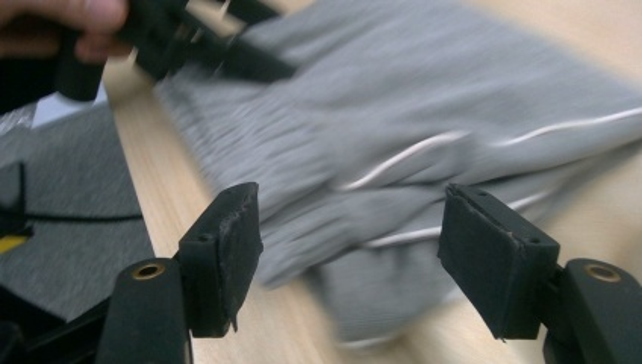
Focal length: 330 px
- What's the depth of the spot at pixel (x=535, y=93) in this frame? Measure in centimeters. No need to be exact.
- The spot at pixel (x=535, y=93) sits about 18 cm away.
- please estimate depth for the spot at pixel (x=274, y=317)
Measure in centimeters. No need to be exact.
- 14 cm from the camera.
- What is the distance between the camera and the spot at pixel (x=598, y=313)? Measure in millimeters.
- 54 mm from the camera.
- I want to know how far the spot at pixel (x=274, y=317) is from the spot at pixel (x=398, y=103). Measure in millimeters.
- The distance is about 128 mm.
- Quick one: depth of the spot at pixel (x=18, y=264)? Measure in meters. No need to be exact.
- It's about 0.94 m away.
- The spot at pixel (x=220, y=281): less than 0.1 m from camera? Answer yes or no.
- yes
